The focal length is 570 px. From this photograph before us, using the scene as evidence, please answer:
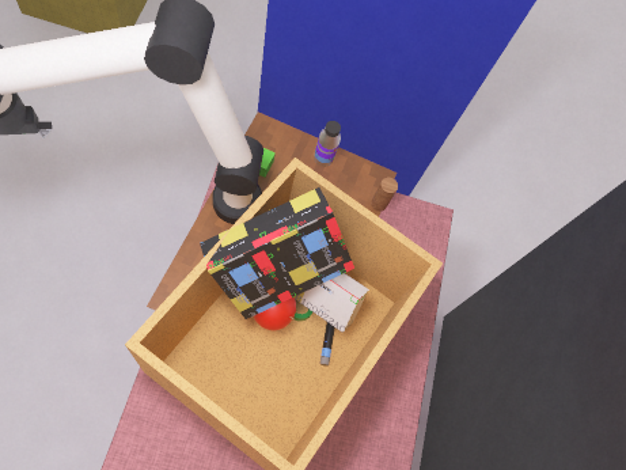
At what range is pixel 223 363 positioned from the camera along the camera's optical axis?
1024mm

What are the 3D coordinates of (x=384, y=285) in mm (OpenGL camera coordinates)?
(137, -97, -1086)

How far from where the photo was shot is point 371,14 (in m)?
1.24

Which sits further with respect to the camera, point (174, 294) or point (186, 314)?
point (186, 314)

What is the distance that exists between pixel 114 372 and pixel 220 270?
93.8cm

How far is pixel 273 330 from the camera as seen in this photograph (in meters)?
1.06

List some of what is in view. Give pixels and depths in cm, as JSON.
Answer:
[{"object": "cylinder", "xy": [384, 194], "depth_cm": 112.9}, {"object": "bottle", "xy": [327, 144], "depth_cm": 114.2}, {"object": "box", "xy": [279, 254], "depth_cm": 88.7}]

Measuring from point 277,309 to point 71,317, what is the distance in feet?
3.11

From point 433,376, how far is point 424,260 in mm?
949

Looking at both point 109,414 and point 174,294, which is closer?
point 174,294

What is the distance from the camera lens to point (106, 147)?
1.91 m

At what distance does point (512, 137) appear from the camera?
2174 millimetres

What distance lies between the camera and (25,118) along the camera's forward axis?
2.977ft

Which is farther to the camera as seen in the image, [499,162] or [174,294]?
[499,162]

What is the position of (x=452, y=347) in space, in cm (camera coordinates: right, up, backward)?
(40.9, -32.8, -167.1)

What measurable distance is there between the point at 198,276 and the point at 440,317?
116.5 cm

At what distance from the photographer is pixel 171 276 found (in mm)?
1076

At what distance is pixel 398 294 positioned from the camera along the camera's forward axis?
3.529 feet
